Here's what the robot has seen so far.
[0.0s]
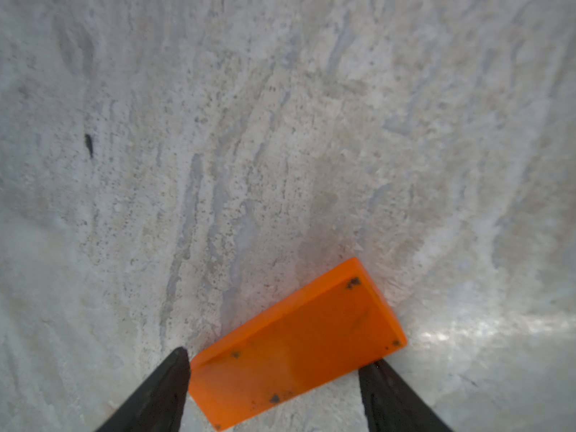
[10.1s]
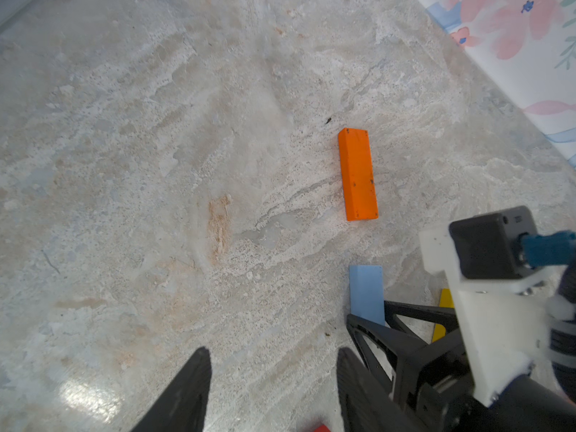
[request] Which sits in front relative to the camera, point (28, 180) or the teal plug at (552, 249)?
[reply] the teal plug at (552, 249)
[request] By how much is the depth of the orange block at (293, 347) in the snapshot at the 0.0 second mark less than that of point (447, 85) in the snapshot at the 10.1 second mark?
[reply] 26.3 centimeters
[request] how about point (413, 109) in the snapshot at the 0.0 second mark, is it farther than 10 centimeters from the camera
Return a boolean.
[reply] false
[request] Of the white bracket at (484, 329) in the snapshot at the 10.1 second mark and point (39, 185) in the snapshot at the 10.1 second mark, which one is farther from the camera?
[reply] point (39, 185) in the snapshot at the 10.1 second mark
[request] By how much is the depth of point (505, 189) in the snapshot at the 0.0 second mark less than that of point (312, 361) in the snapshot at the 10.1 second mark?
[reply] 13.6 centimeters
